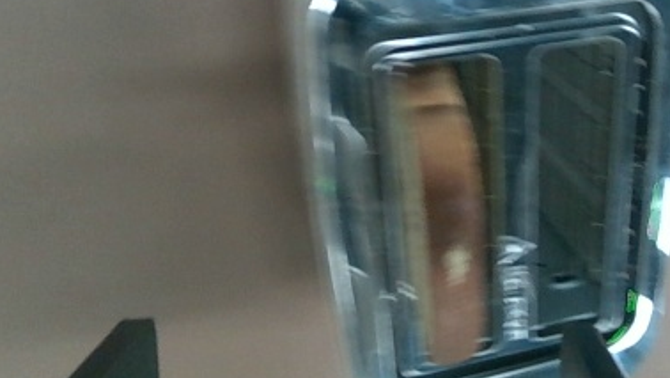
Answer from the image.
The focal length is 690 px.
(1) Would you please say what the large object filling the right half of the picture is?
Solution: It is a clear, shiny plastic container with compartments.
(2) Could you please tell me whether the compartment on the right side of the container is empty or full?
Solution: It looks empty.
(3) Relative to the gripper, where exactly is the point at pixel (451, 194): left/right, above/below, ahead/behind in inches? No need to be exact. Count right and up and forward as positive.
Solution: [1, 0, 4]
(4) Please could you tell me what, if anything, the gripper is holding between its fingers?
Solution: Nothing, as far as can be seen.
